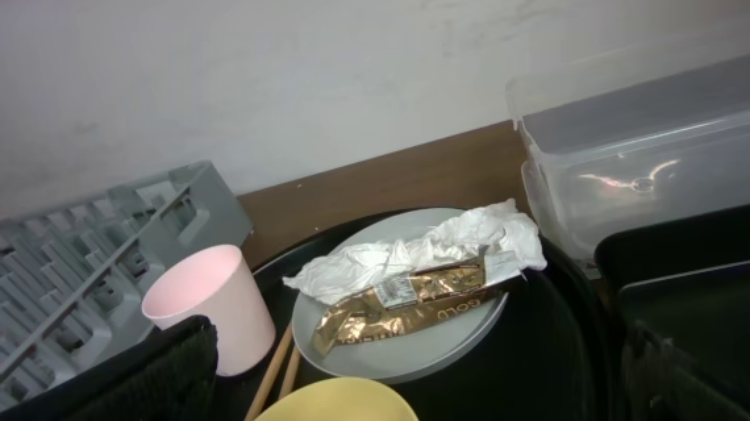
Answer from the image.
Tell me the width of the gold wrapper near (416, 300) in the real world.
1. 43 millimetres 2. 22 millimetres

1

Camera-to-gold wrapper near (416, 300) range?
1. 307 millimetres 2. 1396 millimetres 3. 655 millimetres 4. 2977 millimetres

1

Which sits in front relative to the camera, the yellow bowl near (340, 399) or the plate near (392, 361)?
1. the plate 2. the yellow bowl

2

